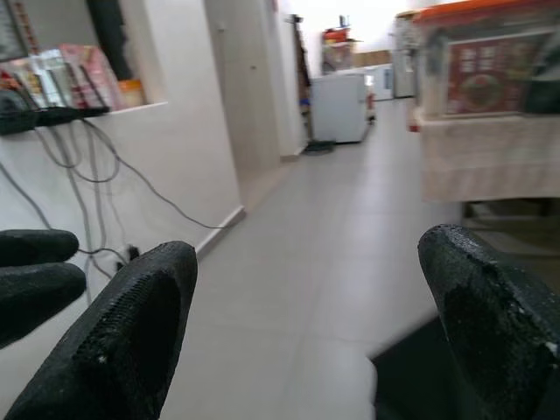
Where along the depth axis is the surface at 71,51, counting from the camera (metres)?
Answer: about 1.270 m
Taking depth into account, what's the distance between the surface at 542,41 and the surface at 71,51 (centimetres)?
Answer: about 146.9 cm
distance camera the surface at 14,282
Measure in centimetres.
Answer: about 15.6 cm
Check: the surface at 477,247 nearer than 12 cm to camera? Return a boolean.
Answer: true
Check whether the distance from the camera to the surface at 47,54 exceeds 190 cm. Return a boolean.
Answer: false
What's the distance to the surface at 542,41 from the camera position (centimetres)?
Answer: about 88.6 cm
